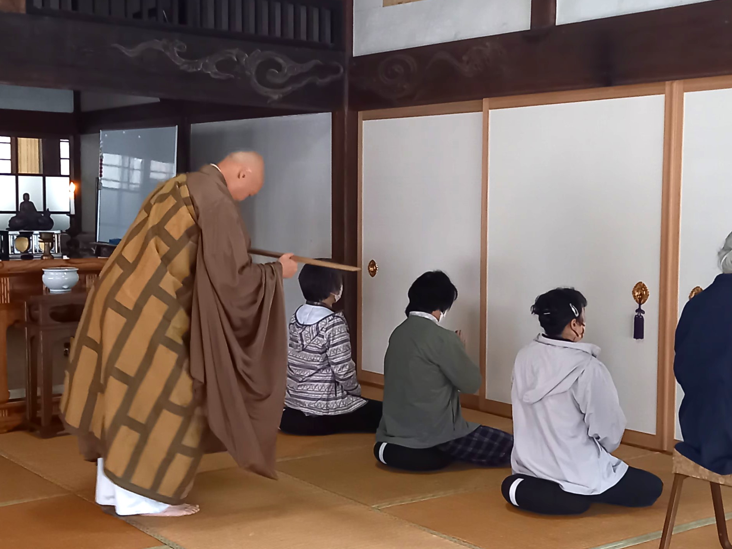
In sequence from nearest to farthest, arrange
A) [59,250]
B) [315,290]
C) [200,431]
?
[200,431]
[315,290]
[59,250]

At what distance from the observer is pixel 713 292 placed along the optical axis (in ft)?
8.87

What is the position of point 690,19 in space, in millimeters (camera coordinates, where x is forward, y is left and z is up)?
(4107, -1351, 1061)

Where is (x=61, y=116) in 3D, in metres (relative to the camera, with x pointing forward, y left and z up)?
(8.48, 2.68, 1.40)

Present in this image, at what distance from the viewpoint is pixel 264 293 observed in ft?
11.0

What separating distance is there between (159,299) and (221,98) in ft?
7.19

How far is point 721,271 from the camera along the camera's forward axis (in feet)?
11.2

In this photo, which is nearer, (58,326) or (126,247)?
(126,247)

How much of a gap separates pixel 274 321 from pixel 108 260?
64cm

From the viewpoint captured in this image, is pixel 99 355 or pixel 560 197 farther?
pixel 560 197

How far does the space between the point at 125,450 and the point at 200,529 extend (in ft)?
1.20

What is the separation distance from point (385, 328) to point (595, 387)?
2.53 m

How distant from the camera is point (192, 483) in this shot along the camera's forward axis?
3305 mm

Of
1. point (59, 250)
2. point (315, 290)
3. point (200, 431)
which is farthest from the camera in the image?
point (59, 250)

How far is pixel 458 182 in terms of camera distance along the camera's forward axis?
5.17m

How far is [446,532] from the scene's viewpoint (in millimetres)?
3145

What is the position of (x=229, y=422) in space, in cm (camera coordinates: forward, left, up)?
(327, 47, -51)

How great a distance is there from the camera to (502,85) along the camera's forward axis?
487 cm

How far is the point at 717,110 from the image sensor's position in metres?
4.03

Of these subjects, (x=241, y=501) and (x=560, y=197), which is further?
(x=560, y=197)

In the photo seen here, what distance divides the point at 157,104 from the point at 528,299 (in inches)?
138

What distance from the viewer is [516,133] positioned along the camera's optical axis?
483 centimetres

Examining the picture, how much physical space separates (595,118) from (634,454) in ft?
4.99
